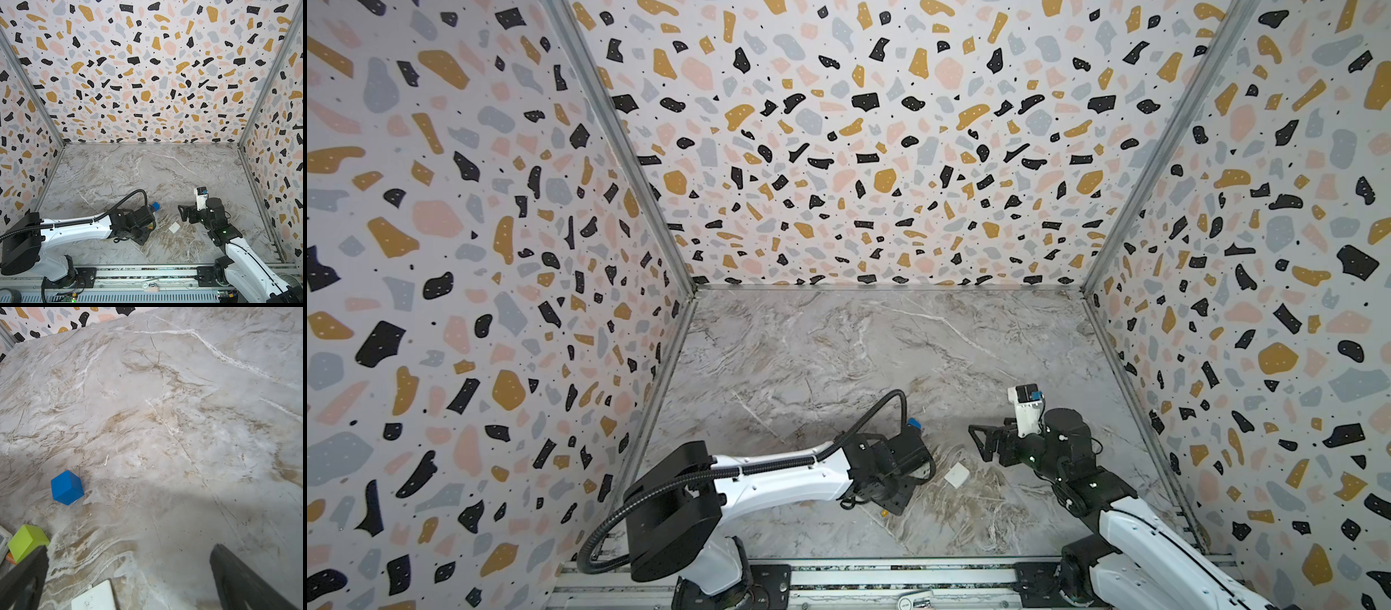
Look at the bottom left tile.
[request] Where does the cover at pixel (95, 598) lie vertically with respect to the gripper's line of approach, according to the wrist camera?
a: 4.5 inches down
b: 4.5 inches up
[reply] a: 4.5 inches down
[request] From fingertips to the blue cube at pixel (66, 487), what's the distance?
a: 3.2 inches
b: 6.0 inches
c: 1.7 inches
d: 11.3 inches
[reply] b: 6.0 inches
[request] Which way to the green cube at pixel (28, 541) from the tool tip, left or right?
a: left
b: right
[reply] a: left
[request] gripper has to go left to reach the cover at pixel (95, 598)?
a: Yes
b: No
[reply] a: Yes
